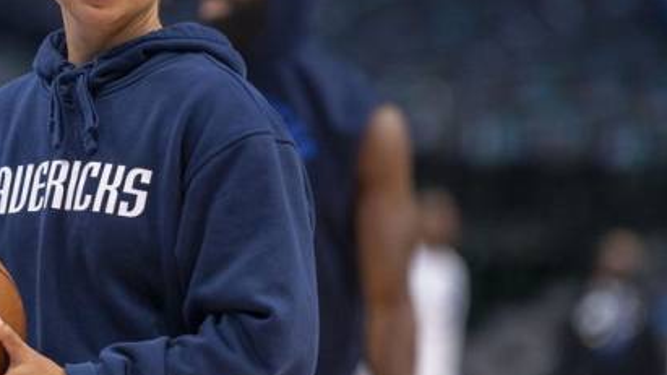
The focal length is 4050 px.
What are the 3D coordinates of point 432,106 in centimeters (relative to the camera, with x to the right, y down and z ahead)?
(70, -57, 2867)

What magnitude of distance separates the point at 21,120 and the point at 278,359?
2.63 ft

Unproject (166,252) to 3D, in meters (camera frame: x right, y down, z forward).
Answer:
(-0.22, 0.08, 5.25)

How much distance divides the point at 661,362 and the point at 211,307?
18.6m

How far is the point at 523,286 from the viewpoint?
28210 mm

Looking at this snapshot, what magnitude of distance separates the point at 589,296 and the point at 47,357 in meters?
18.4

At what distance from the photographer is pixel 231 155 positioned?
5.20 metres

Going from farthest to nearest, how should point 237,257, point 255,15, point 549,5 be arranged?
point 549,5
point 255,15
point 237,257

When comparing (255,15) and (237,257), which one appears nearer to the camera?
(237,257)

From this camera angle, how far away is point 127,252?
526 centimetres

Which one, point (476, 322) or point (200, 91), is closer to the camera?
point (200, 91)

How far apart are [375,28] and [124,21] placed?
87.0 feet

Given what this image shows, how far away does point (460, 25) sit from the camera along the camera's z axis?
108 feet

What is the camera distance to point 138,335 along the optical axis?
5.28 metres

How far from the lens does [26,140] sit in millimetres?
5638

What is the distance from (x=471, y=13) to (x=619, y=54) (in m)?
1.34

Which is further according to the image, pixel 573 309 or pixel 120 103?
pixel 573 309

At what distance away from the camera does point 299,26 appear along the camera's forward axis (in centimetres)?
904

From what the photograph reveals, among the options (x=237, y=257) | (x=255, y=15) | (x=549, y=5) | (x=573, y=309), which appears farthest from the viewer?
(x=549, y=5)

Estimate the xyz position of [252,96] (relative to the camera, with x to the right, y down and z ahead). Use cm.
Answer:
(-11, -12, 542)

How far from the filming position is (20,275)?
18.0 ft

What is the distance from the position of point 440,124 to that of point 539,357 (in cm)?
198

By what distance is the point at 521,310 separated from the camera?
91.7ft
